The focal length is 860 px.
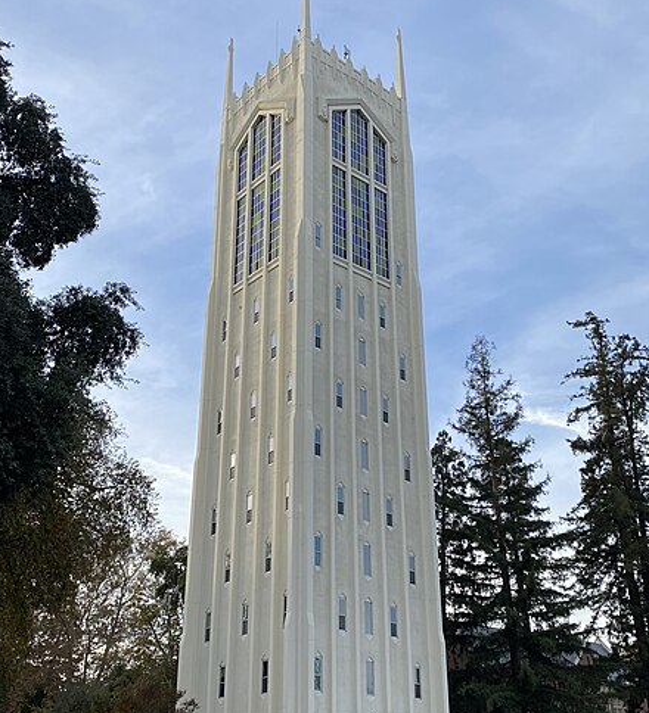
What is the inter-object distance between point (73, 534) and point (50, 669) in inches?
898

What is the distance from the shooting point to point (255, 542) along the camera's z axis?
129ft

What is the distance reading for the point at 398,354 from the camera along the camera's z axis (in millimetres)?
46172

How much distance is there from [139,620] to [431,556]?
1591 cm

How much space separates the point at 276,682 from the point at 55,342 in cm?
1853

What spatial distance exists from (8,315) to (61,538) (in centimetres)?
647

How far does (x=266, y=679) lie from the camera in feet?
120

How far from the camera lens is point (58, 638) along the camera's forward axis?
42666 millimetres

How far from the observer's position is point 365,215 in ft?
158

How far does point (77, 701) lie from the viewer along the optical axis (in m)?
40.8

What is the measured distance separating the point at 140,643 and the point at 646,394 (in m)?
31.9

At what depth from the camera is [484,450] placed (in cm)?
4960

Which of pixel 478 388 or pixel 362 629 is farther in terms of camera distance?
pixel 478 388

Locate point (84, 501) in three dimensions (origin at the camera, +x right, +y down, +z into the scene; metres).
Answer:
(-7.02, 4.25, 24.95)

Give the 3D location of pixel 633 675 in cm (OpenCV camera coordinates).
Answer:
(1569, 1623, 4384)

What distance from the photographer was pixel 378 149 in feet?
167

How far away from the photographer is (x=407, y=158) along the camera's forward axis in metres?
52.2

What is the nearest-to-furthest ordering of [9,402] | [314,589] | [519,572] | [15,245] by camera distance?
1. [9,402]
2. [15,245]
3. [314,589]
4. [519,572]

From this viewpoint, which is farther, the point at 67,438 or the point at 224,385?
the point at 224,385

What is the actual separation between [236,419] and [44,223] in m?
20.0

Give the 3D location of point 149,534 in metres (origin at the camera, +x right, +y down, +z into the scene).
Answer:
(-9.32, 9.47, 45.48)

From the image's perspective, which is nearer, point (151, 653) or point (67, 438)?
point (67, 438)

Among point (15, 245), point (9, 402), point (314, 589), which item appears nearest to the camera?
point (9, 402)
